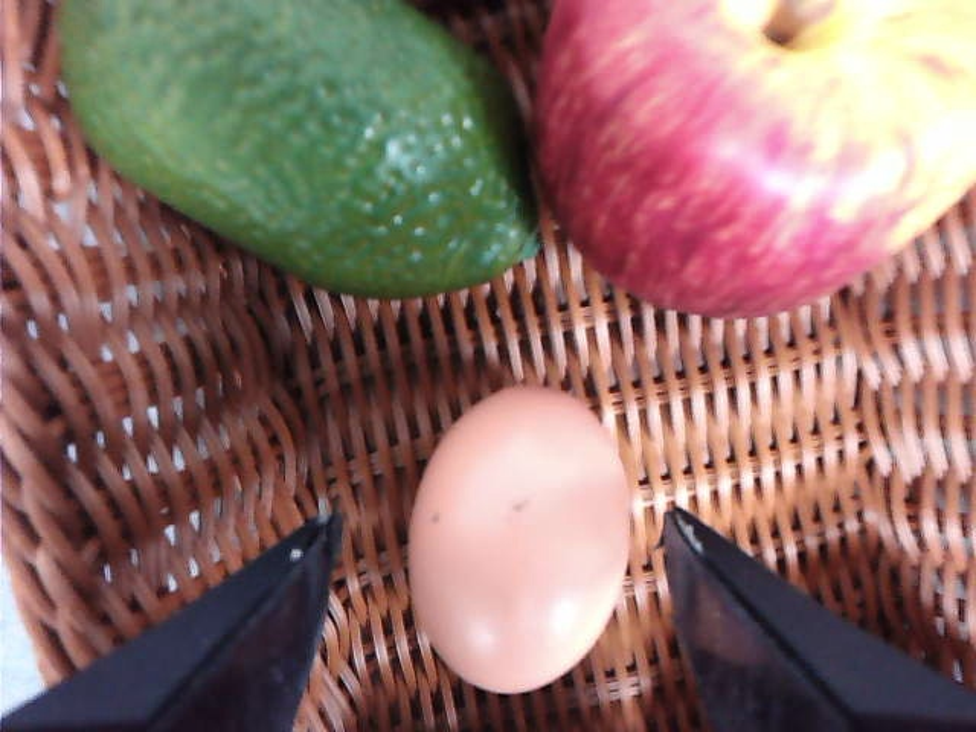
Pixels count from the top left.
Question: Once the photo is flipped left to right, which side of the frame holds the apple, left or right?
Answer: left

Question: Which border of the image, right or left, is farther from the apple?
Answer: left

